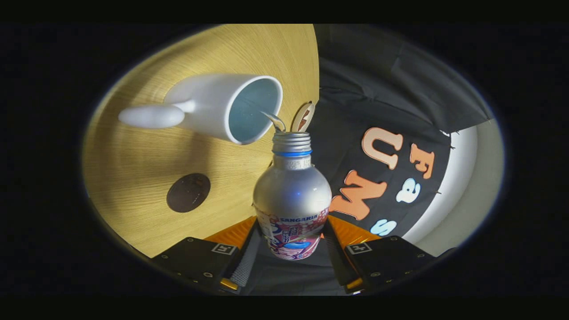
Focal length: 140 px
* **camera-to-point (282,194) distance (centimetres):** 9.2
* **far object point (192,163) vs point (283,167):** point (192,163)
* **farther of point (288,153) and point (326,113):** point (326,113)
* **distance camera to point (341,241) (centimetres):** 7.9
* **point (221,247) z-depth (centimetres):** 6.5
